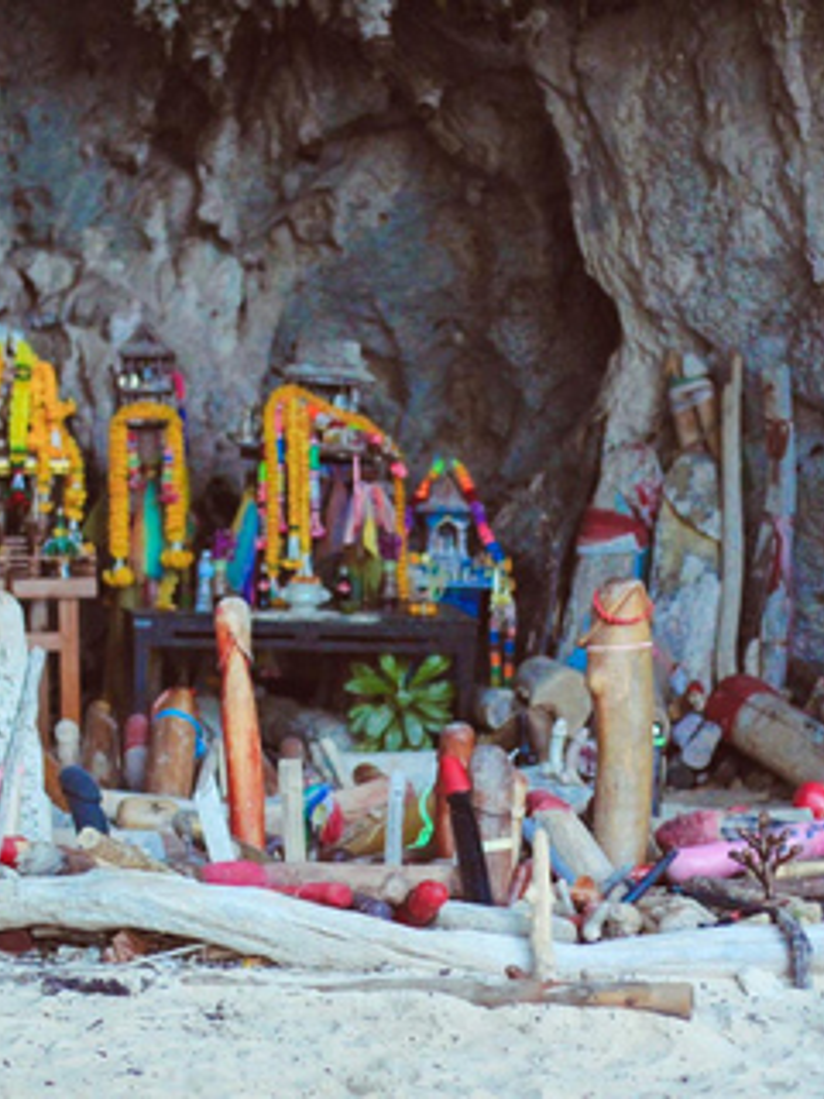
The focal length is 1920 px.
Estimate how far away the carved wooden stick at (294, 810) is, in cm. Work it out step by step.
Opposite edges: (289, 758), (294, 863)
Actual size ≈ 39.5 cm
Size in the image = √((294 − 289)² + (863 − 758)²) = 105 px
Distance = focal length × actual size ÷ size in the image = 1920 × 39.5 ÷ 105 = 722.3 cm
